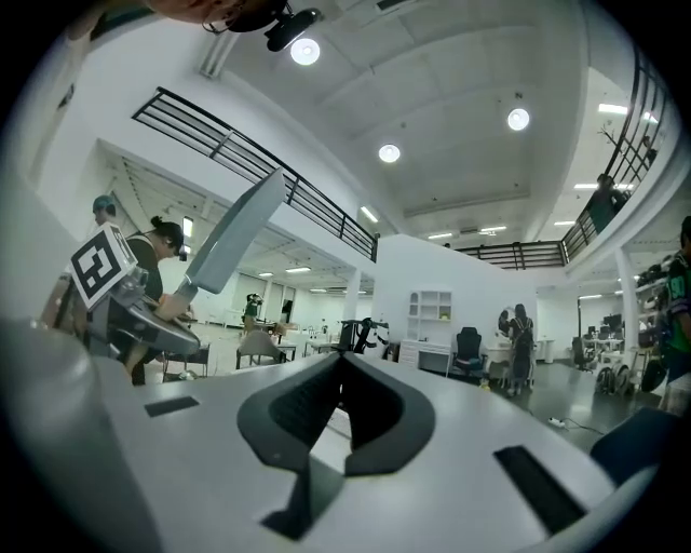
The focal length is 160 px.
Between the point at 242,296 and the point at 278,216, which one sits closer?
the point at 278,216

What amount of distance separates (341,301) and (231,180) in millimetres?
6730

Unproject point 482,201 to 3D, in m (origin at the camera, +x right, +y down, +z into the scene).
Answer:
(5.269, -2.829, 4.938)

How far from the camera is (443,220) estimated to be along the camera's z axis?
6715 millimetres

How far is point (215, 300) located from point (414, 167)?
8991 millimetres

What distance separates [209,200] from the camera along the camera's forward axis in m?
2.074

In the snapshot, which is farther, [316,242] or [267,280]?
[267,280]

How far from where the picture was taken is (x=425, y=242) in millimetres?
3994

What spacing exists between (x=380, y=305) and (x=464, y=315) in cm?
202.7

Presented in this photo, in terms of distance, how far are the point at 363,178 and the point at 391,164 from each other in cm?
118.8

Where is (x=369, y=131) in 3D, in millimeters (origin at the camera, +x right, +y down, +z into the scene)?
(685, -4192, 3848)

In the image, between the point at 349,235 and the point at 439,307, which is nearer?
the point at 439,307

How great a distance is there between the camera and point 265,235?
3.534 m

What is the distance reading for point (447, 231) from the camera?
717.2 centimetres

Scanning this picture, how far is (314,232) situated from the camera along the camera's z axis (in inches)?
127.28

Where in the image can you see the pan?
[232, 238]

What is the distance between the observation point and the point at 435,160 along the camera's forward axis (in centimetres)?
421.9

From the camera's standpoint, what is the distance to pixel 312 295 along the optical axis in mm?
6985
